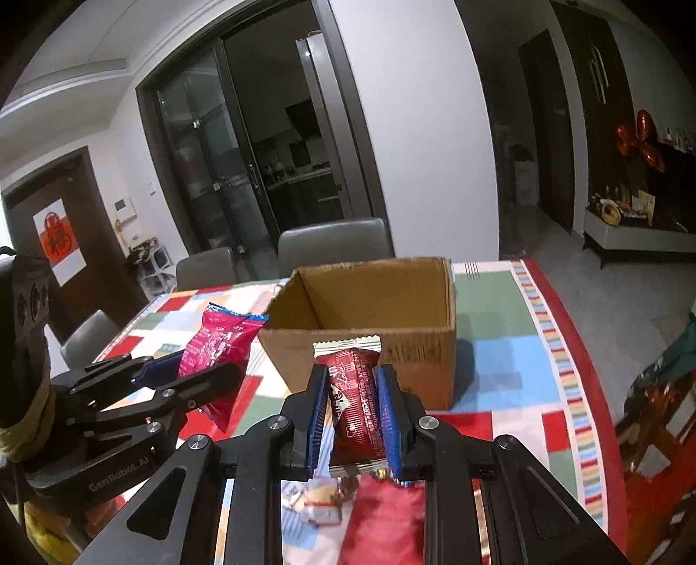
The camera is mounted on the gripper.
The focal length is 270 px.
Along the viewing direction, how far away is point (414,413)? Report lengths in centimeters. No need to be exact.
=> 9 cm
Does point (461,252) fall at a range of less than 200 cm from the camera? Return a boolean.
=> true
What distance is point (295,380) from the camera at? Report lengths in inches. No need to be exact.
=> 14 in
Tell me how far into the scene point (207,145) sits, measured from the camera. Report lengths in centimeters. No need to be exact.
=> 140 cm
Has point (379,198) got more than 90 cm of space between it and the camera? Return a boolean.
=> true
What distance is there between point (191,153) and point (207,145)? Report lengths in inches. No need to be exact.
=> 7 in
